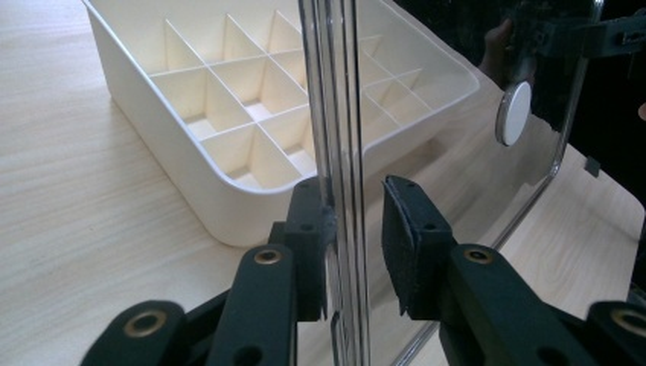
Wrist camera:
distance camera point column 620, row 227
It's about 16.3 in away.
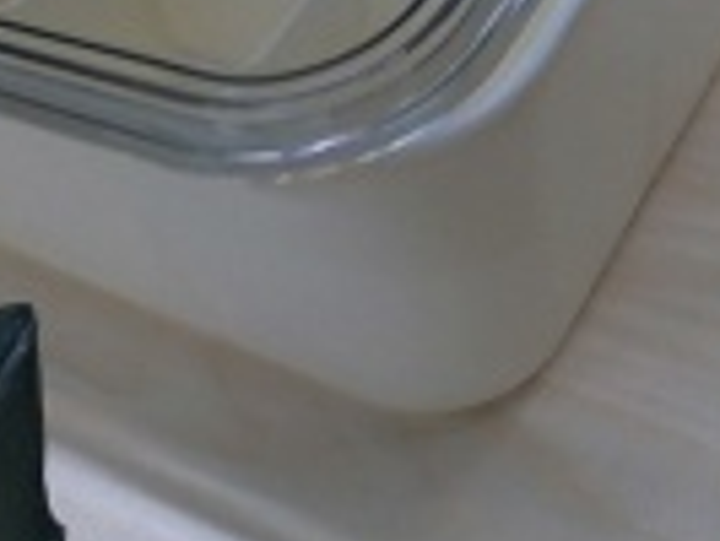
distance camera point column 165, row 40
It's about 9.6 in away.
